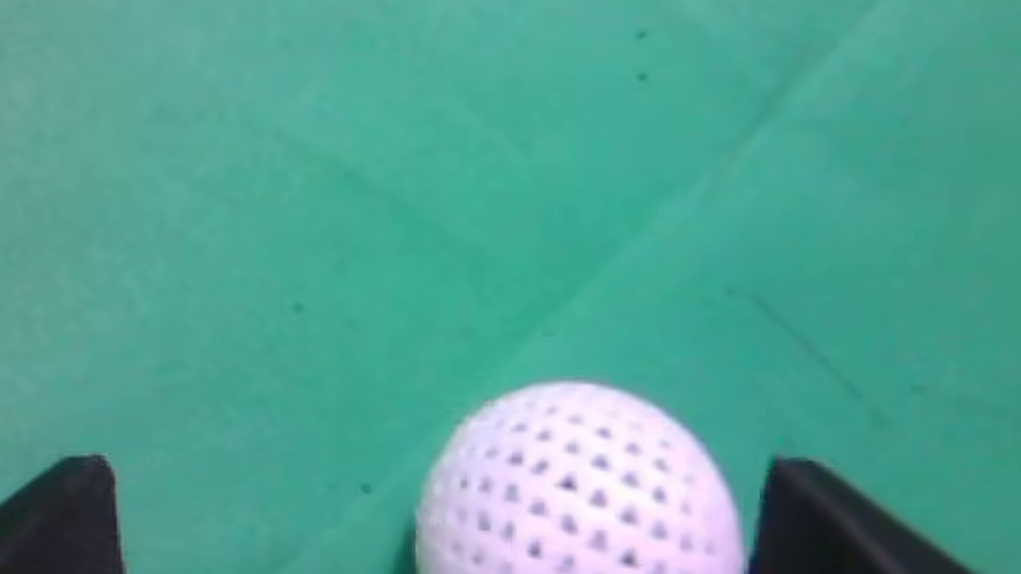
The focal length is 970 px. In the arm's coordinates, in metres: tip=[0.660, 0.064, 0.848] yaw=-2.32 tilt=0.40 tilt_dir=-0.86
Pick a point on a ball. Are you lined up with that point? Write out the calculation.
Ball: at (580, 549)
Spot straight below the gripper: (445, 531)
Offset right in the picture ~ 0.014 m
Offset up in the picture ~ 0.002 m
Picture right, in the arm's axes = (cos(yaw), sin(yaw)) = (cos(-2.32), sin(-2.32)) = (-0.681, -0.732)
Picture up, in the arm's axes = (-sin(yaw), cos(yaw)) = (0.732, -0.681)
Move = offset right * picture right + offset up * picture up = 0.014 * (-0.681, -0.732) + 0.002 * (0.732, -0.681) = (-0.008, -0.012) m
Goal = tip + move = (0.660, 0.064) + (-0.008, -0.012) = (0.652, 0.052) m
Length of the move = sqrt((-0.008)**2 + (-0.012)**2) = 0.014 m
Lined up (within 0.02 m)? 0.014 < 0.02, so yes
